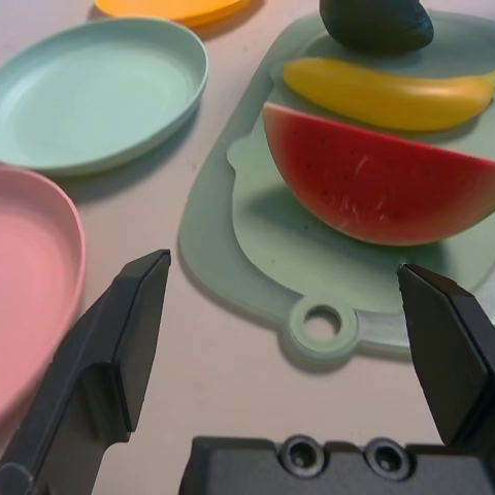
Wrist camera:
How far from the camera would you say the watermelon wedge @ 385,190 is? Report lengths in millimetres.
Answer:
186 millimetres
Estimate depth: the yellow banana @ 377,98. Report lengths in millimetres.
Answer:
263 millimetres
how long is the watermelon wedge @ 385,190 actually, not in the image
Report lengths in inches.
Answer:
4.1 inches
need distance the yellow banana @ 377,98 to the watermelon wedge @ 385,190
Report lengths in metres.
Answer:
0.107 metres
